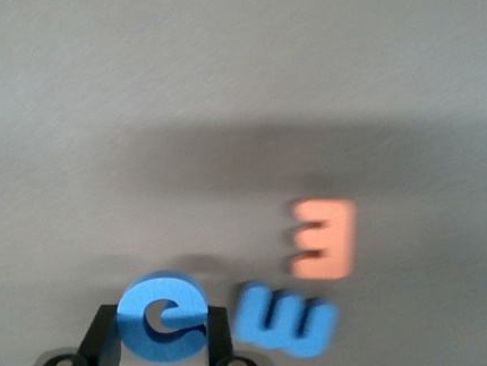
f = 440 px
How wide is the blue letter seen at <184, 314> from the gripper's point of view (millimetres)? About 31 millimetres
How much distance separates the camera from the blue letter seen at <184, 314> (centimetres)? About 15.4 centimetres
